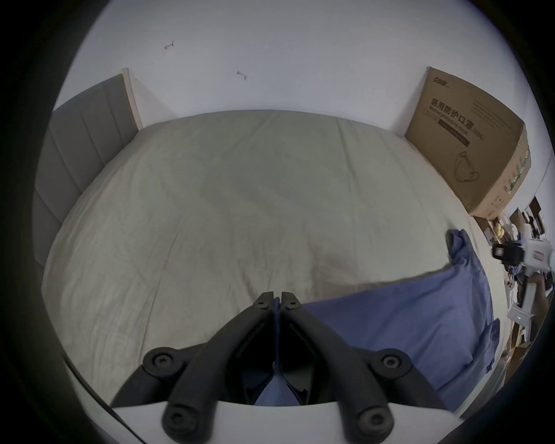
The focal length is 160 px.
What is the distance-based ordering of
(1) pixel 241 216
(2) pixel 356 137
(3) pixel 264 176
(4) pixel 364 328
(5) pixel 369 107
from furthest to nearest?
(5) pixel 369 107 → (2) pixel 356 137 → (3) pixel 264 176 → (1) pixel 241 216 → (4) pixel 364 328

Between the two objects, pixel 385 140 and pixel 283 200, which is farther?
pixel 385 140

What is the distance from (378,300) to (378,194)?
233 mm

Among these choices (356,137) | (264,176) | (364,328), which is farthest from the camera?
(356,137)

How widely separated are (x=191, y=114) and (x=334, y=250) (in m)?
0.863

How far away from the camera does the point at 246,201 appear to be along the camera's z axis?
0.278 m

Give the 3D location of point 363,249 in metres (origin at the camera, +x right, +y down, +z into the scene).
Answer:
(0.136, 0.042, 0.236)

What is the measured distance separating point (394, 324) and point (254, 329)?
0.725 feet

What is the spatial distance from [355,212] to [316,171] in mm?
127

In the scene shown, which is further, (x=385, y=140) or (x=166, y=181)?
(x=385, y=140)

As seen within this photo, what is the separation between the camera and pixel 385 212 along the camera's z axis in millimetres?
288

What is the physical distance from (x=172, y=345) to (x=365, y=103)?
3.402ft

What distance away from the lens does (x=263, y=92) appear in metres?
0.582

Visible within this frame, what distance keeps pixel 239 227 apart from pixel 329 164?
26.1 cm

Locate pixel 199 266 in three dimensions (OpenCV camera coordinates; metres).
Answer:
(-0.108, 0.061, 0.205)

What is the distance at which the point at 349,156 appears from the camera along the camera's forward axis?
406 millimetres

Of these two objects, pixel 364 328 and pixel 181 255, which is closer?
pixel 364 328

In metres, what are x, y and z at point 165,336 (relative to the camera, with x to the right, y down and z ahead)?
(-0.143, 0.145, 0.142)

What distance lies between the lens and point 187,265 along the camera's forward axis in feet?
0.668

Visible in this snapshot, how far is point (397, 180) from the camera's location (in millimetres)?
365

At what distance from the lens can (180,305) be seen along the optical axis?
17.0 centimetres

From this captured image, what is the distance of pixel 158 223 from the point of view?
23.9cm

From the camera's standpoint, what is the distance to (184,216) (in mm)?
252
